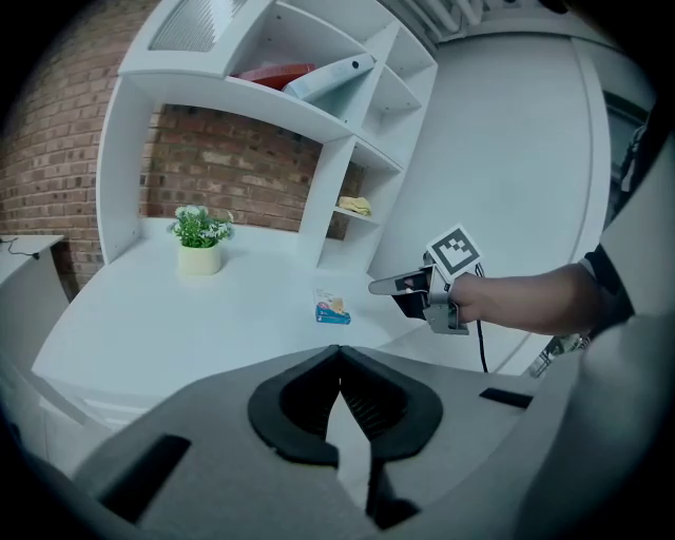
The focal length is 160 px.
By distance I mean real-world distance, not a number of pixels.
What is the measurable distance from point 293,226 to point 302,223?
0.112m

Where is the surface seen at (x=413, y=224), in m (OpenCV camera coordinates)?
(0.470, -0.269, 0.915)

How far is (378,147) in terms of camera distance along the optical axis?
486 millimetres

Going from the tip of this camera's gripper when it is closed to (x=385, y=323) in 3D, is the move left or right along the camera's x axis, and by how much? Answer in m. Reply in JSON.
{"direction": "right", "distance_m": 0.136}

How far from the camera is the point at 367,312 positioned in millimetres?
481

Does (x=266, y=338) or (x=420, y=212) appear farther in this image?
(x=420, y=212)

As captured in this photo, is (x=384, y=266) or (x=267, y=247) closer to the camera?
(x=267, y=247)

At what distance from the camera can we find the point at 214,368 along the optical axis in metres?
0.193

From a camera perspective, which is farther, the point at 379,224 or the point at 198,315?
the point at 379,224

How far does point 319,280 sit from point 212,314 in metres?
0.353

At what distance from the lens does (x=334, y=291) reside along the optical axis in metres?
0.531

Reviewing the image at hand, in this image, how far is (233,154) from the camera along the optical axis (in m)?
0.501

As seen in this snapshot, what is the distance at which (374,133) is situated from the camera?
0.673 meters

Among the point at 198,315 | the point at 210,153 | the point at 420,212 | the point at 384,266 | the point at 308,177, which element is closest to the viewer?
the point at 198,315

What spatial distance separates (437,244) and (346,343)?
27.7 cm

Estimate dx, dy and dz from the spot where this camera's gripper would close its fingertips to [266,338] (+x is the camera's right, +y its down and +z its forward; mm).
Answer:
(-151, 88, 178)

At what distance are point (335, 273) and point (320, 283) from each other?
122mm

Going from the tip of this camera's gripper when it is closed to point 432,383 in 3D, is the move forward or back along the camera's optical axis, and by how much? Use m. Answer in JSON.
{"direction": "back", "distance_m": 0.062}

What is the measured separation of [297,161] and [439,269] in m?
0.742

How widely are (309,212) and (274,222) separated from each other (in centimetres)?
20.9

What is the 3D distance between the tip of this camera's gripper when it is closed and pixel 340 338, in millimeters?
269

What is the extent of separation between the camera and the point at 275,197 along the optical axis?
0.685 metres

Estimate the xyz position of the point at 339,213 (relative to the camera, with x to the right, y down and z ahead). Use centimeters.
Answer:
(0.6, -31.5, 90.1)

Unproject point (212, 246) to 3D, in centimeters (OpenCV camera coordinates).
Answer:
(-35.5, -6.0, 38.2)

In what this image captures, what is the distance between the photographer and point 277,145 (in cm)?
56.9

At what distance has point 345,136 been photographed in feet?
1.511

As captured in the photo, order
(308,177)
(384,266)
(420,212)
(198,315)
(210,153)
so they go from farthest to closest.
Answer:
1. (384,266)
2. (420,212)
3. (308,177)
4. (210,153)
5. (198,315)
